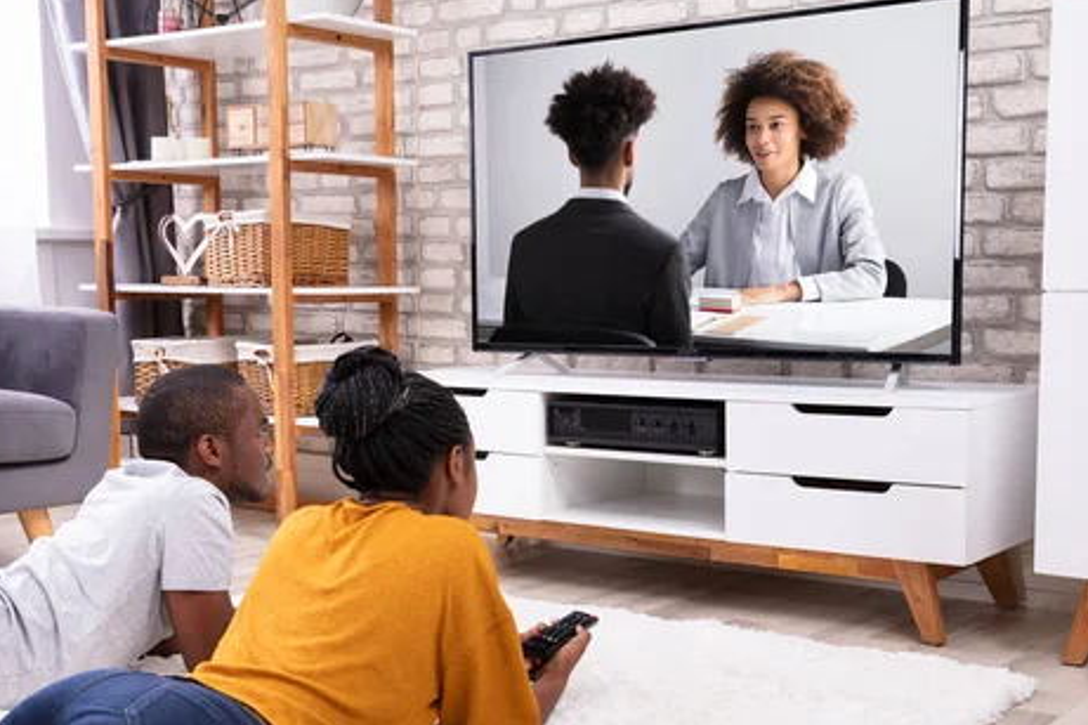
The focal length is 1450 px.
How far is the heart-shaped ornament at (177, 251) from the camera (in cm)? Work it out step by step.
Edge pixels: (189, 215), (189, 275)
Real size ≈ 18.4 cm
Apparent size = 275 − 215 = 60 px
Depth = focal length × real size / apparent size = 1450 × 18.4 / 60 = 444.7 cm
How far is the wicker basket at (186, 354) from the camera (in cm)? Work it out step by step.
Edge pixels: (132, 367), (236, 361)
Real size ≈ 31.0 cm
Apparent size = √((236 − 132)² + (367 − 361)²) = 104 px
Depth = focal length × real size / apparent size = 1450 × 31.0 / 104 = 432.2 cm
